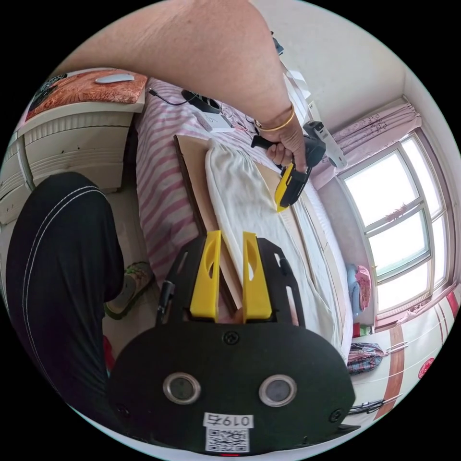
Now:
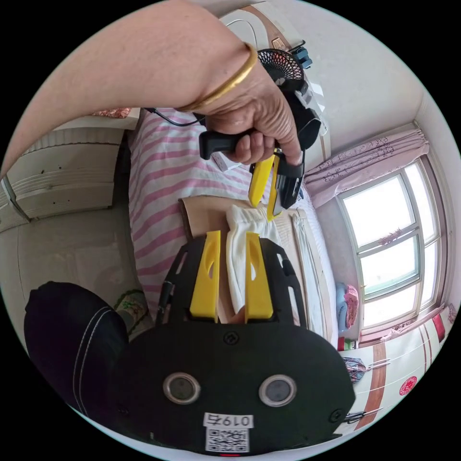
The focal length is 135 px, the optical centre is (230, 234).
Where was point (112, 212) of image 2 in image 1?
[121, 195]
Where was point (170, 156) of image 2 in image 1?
[167, 120]
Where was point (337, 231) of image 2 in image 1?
[342, 211]
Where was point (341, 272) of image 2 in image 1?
[350, 253]
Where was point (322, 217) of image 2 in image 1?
[325, 199]
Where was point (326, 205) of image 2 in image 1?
[327, 185]
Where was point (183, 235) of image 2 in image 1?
[174, 158]
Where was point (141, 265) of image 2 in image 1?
[143, 200]
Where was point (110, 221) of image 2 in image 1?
[119, 202]
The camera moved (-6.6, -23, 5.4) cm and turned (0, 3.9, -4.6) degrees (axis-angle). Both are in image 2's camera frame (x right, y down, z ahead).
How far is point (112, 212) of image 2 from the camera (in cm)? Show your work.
Match in image 1: (121, 195)
Lens distortion: too large to triangulate
Depth ≈ 75.1 cm
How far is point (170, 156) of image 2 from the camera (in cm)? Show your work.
Match in image 1: (167, 120)
Lens distortion: too large to triangulate
Depth ≈ 28.3 cm
